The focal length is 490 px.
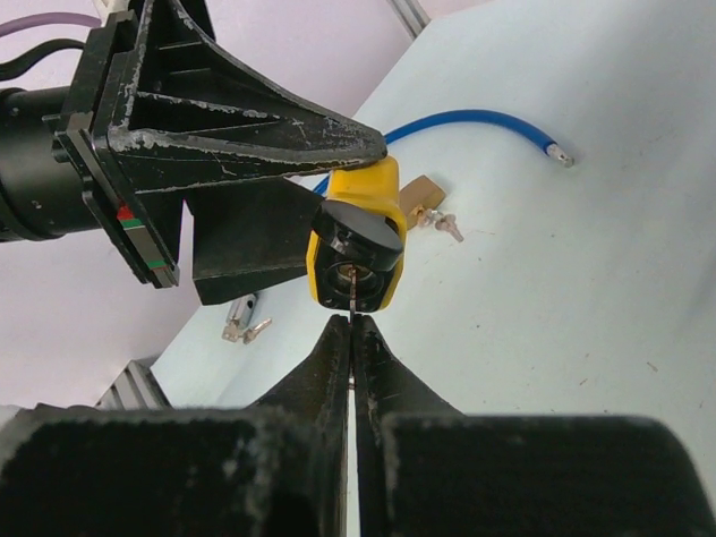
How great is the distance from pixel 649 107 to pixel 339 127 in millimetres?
341

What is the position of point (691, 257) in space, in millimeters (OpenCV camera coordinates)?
(201, -6, 293)

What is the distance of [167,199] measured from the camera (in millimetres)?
179

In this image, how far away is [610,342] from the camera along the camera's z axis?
29.3 cm

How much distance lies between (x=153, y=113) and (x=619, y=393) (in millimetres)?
269

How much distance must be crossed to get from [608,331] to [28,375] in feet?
2.274

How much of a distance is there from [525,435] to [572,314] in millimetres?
314

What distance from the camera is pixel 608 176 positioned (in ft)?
1.219

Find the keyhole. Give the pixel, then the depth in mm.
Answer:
(350, 273), 145 mm

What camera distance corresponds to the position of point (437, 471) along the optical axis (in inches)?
1.27

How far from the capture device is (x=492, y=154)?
47.9 centimetres

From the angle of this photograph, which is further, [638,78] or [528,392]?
[638,78]

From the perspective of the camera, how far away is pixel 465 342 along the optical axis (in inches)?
14.20

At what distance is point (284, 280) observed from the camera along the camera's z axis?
0.651ft

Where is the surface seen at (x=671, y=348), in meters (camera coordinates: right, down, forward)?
(0.174, 0.044, 0.269)

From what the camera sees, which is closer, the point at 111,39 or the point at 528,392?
the point at 111,39

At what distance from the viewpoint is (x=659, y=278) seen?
0.978 feet

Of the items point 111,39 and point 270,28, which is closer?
point 111,39
